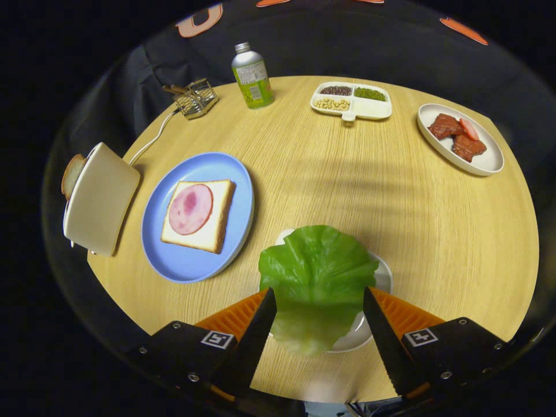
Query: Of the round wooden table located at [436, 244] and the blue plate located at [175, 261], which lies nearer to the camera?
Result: The closer one is the round wooden table.
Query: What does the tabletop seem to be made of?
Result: It looks like light-coloured wood or a wood-effect surface.
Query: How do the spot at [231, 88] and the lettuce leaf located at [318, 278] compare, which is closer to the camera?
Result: The lettuce leaf located at [318, 278] is closer.
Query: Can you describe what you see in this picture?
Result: My gripper is at a leafy green piece of lettuce over a light wooden table, with a blue plate holding bread topped with a pink round slice, a white toaster, a bottle, a divided dish of small pieces and a white dish of reddish-brown food around it.
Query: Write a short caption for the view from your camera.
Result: A gripper reaches for lettuce on a table set with sandwich ingredients.
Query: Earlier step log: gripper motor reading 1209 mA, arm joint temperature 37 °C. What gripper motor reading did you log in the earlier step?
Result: The gripper motor reading was 1209 mA.
